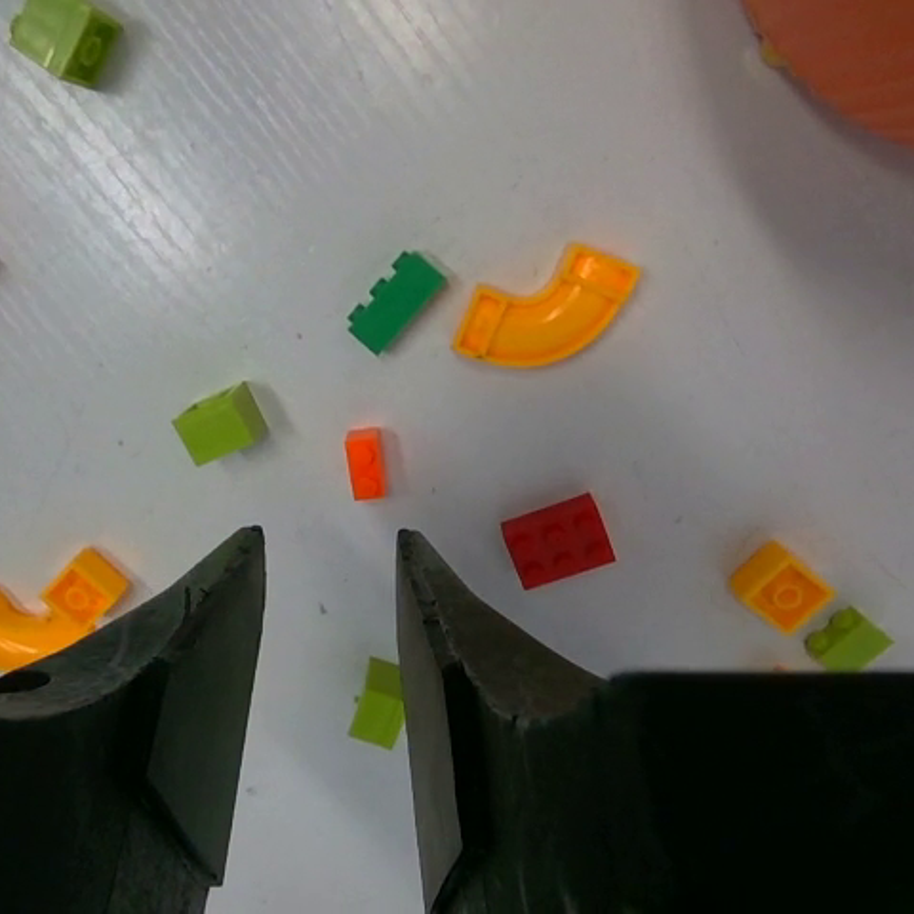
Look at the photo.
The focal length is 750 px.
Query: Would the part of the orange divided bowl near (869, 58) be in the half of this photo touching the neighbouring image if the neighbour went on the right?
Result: yes
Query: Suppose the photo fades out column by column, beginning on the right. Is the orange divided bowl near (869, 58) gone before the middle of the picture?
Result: yes
